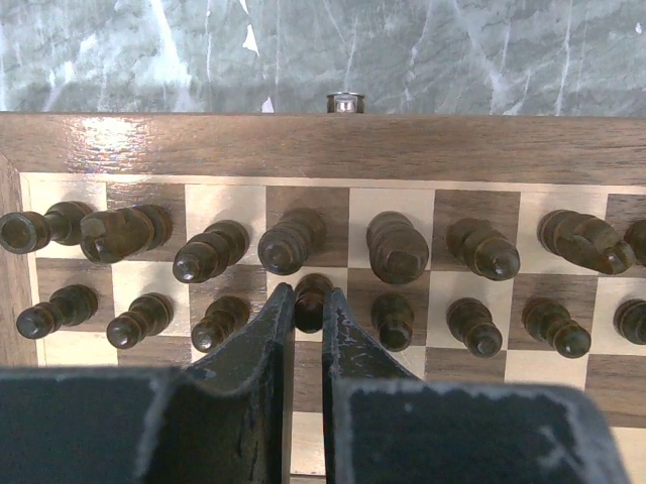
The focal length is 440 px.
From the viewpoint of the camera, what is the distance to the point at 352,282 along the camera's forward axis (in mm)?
164

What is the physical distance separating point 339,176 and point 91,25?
0.403ft

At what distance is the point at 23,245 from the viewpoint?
0.139 metres

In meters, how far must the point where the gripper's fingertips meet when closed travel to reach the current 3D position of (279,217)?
0.033

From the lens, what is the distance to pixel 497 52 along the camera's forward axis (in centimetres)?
17.0

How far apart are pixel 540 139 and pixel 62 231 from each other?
0.559ft

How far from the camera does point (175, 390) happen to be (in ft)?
0.112

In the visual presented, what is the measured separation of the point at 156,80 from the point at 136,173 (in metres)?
0.046

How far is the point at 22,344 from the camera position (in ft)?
0.586

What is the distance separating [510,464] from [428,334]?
0.138 m

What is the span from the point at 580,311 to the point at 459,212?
2.32 inches

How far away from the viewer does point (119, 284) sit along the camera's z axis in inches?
6.74

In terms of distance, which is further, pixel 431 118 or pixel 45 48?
pixel 45 48

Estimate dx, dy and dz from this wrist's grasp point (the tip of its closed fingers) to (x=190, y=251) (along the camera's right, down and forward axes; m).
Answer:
(-0.035, -0.016, -0.022)

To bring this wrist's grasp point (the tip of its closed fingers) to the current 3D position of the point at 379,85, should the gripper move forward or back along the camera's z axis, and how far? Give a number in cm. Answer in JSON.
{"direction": "forward", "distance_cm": 2.6}

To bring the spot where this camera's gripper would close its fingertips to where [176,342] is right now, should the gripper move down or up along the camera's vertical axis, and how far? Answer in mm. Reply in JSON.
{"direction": "down", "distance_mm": 21}

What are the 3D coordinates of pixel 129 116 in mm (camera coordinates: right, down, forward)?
(-71, -46, 161)

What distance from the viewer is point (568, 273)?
157mm

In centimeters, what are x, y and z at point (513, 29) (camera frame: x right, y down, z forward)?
(7.4, -8.3, 16.8)

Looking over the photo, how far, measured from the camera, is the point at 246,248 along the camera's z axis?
164 mm

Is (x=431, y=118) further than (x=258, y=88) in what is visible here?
No

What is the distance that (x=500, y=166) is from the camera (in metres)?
0.153

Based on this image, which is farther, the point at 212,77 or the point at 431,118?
the point at 212,77

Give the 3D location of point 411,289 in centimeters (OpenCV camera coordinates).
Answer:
(3.3, 1.8, 16.2)

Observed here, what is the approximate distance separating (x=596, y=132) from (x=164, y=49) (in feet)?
0.552
